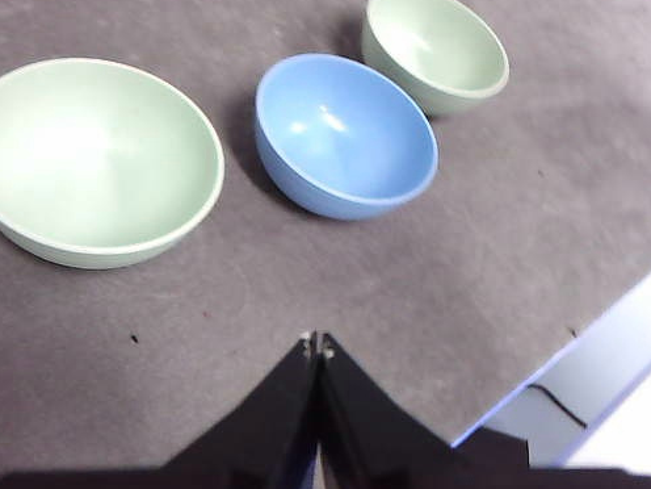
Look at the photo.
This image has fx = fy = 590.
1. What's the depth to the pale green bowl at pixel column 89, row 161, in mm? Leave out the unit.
382
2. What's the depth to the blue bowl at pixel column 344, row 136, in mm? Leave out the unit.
478
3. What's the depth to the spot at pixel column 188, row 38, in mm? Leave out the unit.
490
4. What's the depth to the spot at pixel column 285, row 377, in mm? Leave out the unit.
108
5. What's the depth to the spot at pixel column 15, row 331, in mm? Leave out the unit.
319
